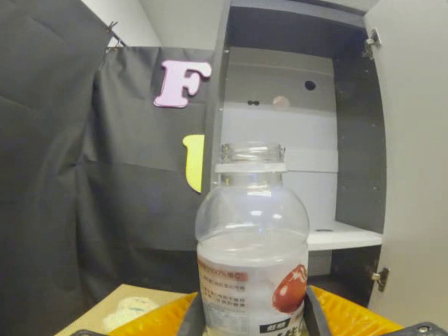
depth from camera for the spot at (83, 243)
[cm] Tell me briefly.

It's about 98.1 cm away.

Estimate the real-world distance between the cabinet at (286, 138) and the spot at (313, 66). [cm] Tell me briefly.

roughly 34.8 cm

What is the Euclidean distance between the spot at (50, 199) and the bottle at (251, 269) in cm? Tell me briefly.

107.0 cm

